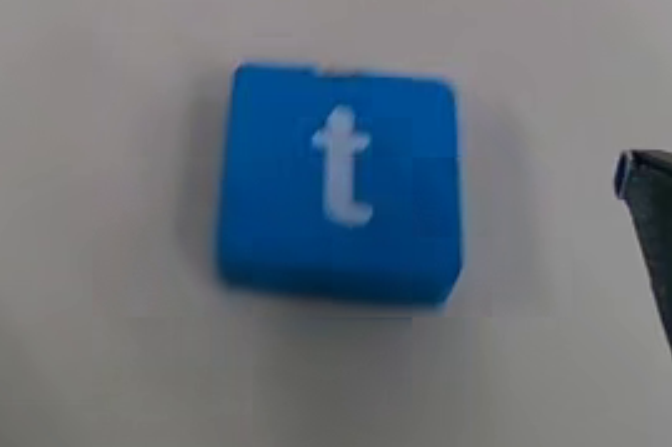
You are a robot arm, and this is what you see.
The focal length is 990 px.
From this vantage point, how far off is the blue block?
Options: 0.225 metres | 0.385 metres | 0.132 metres | 0.077 metres
0.132 metres
Any idea how wide the blue block is?
Options: 0.090 metres | 0.032 metres | 0.053 metres | 0.151 metres
0.032 metres
